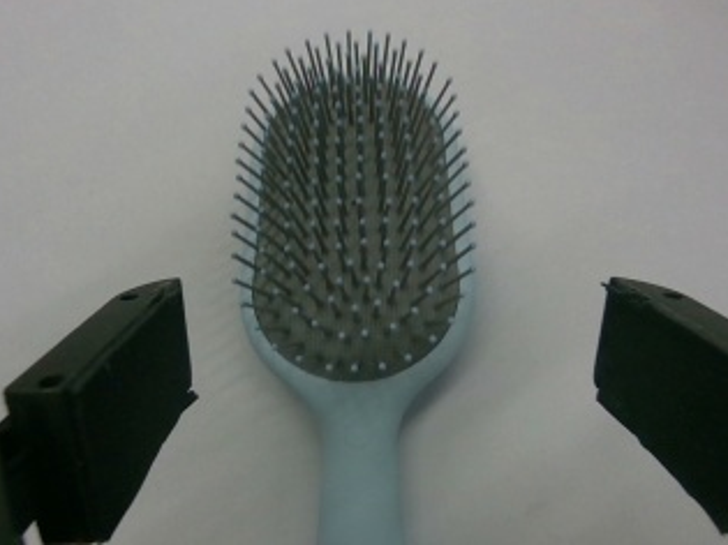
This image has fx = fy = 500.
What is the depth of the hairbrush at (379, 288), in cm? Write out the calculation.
Actual span ≈ 6.4 cm
Endpoints: (241, 293), (472, 285)
Span in pixels = √((472 − 241)² + (293 − 285)²) = 231 px
Distance from the camera = focal length × actual span / span in pixels = 500 × 6.4 / 231 = 13.9 cm
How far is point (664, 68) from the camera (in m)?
0.190
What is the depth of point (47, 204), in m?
0.184
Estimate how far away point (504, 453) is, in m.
0.142
